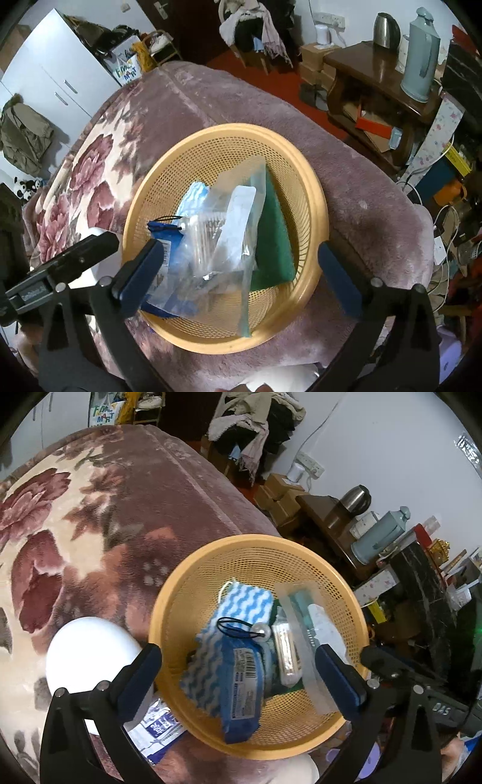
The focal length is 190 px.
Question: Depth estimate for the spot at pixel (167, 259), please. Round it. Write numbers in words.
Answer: twenty centimetres

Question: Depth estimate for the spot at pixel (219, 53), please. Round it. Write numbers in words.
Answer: one hundred seventy-seven centimetres

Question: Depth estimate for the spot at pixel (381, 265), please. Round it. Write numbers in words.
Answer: eighteen centimetres

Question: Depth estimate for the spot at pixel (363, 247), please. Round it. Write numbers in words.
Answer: twenty centimetres

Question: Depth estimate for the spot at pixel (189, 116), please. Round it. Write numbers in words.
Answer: forty-four centimetres

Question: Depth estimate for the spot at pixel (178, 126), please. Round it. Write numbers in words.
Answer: forty-five centimetres

